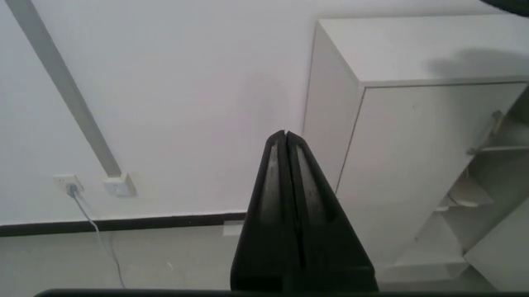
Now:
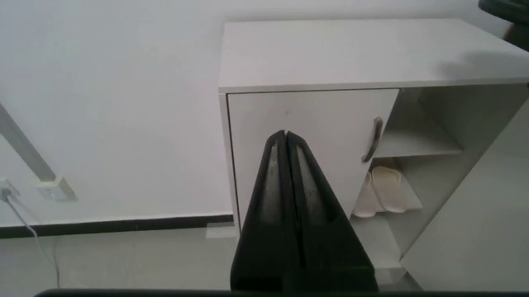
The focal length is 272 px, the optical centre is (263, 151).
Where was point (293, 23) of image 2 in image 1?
[388, 19]
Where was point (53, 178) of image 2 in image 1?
[119, 174]
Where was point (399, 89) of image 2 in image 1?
[527, 83]
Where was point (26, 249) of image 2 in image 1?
[86, 244]
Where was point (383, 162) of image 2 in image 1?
hidden
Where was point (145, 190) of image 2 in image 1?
[205, 186]
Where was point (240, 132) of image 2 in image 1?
[366, 126]
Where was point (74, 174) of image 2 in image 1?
[140, 170]
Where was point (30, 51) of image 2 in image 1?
[123, 50]
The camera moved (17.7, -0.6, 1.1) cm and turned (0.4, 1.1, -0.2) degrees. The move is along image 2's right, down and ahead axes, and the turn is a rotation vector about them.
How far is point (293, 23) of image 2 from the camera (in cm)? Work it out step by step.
Match in image 1: (388, 19)
Lens distortion: small
Without the rotation = (388, 19) rotated by (-0.4, -1.1, 0.2) degrees = (382, 23)
Parallax in x = 382 − 293 = 89 px
Pixels from centre = 382 − 263 = 119 px
Depth = (focal length × move right − pixels from centre × move ahead) ÷ parallax = (272 × 17.7 − 119 × 1.1) ÷ 89 = (4814.4 − 130.9) ÷ 89 = 4683.5 ÷ 89 = 52.6 cm
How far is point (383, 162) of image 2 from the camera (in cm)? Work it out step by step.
Match in image 1: hidden, so can't triangulate
Depth ≈ 81.9 cm
